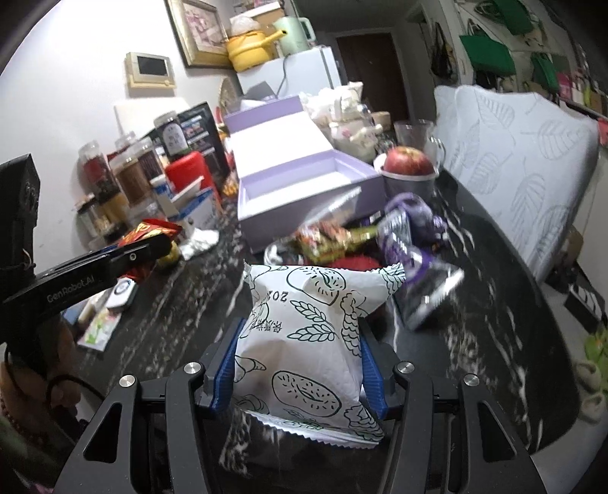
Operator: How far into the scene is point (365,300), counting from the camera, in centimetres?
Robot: 10.9
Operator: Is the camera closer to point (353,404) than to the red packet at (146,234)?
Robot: Yes
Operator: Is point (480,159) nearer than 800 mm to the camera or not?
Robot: Yes
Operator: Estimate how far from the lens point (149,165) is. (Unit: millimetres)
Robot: 380
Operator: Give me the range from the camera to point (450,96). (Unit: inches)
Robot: 25.6
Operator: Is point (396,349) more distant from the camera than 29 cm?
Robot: No
